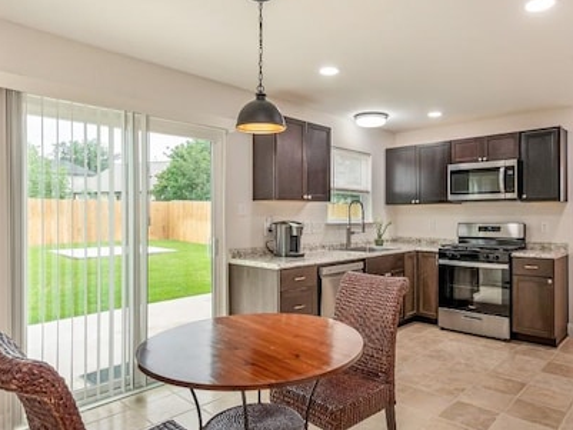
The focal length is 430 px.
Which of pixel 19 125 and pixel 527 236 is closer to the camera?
pixel 19 125

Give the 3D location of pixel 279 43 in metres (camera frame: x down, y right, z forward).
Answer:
(-1.20, -0.04, 2.98)

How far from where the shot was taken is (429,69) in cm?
339

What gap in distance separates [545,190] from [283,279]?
2972 millimetres

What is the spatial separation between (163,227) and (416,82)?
2.51 m

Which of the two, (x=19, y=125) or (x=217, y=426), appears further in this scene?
(x=19, y=125)

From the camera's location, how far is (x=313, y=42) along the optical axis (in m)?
2.93

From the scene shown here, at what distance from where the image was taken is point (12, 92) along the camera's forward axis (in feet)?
9.04

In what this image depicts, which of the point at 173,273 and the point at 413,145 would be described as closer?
the point at 173,273

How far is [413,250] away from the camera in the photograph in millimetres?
5030

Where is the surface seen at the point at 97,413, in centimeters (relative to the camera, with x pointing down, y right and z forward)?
(132, -124, 297)

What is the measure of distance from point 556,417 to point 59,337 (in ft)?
10.9

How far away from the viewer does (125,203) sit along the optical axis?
3264 mm

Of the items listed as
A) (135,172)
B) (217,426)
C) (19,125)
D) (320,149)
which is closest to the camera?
(217,426)

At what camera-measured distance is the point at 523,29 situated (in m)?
2.59

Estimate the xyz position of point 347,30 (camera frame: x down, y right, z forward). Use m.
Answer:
(-1.20, 0.41, 2.74)

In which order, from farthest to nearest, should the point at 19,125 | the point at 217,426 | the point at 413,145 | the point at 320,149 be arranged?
the point at 413,145, the point at 320,149, the point at 19,125, the point at 217,426

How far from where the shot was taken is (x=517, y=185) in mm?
4462

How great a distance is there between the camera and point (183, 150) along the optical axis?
12.0 ft

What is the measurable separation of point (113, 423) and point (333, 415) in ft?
5.45

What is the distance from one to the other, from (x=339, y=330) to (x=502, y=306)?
306 centimetres

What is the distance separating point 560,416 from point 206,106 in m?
3.56

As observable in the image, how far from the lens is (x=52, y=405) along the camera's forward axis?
1.12 meters
